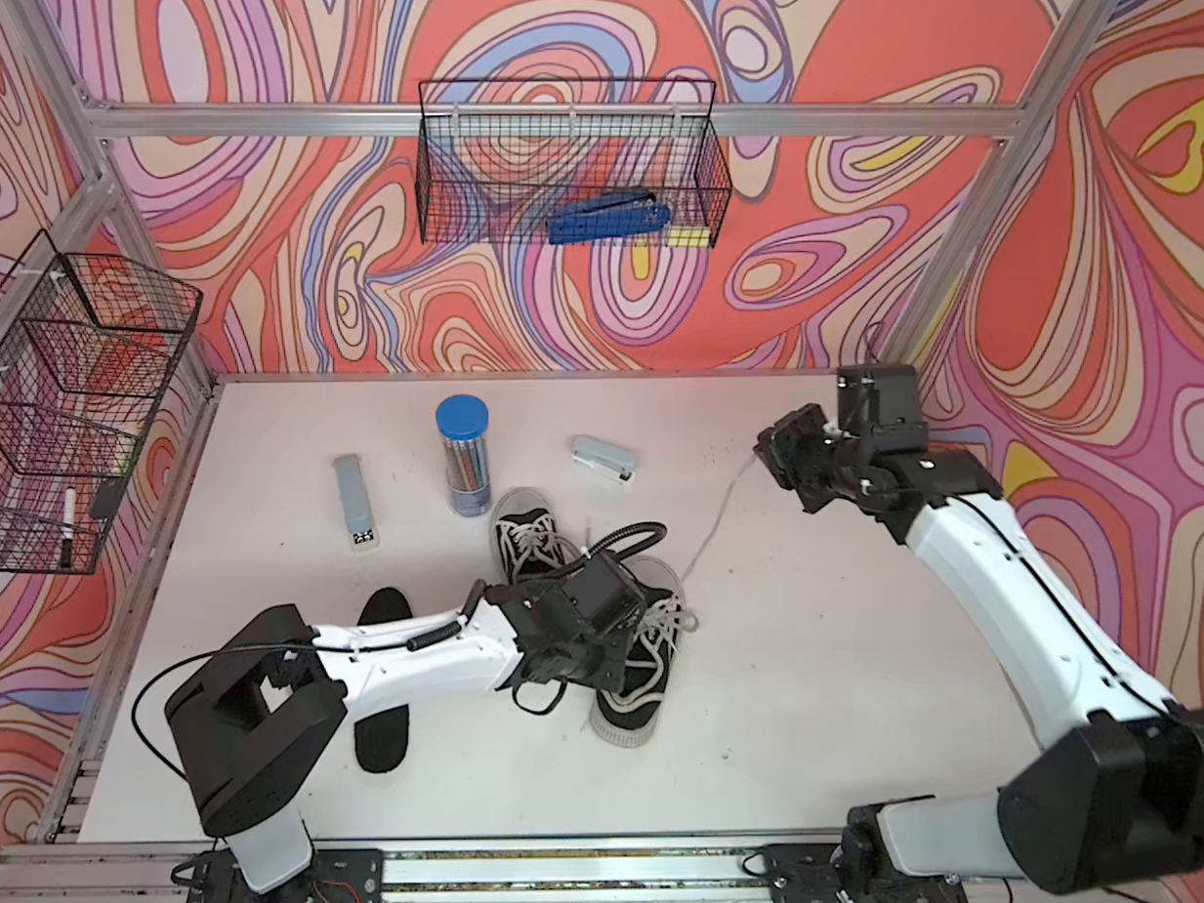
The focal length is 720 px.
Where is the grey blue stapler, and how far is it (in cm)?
(613, 463), 106.4 cm
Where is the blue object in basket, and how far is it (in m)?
(642, 213), 0.882 m
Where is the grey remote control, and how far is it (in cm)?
(358, 512), 97.6 cm
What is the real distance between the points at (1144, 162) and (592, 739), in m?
0.871
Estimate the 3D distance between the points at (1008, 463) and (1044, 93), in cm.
46.5
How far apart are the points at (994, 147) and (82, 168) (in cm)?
119.3
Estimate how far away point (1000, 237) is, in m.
0.986
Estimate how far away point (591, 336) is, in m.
1.214
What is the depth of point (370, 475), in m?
1.095
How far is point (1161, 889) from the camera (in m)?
0.750
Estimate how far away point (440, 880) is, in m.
0.763
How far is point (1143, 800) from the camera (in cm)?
43.9
